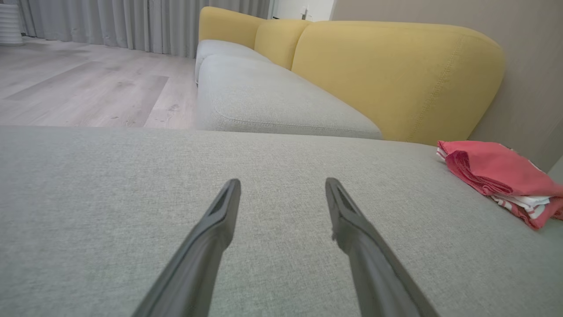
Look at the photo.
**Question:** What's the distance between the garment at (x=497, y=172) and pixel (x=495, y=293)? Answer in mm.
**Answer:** About 252 mm.

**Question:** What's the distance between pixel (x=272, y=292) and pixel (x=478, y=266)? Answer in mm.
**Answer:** About 194 mm.

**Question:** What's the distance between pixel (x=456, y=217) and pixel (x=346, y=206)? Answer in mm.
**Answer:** About 245 mm.

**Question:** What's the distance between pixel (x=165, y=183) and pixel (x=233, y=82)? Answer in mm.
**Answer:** About 590 mm.

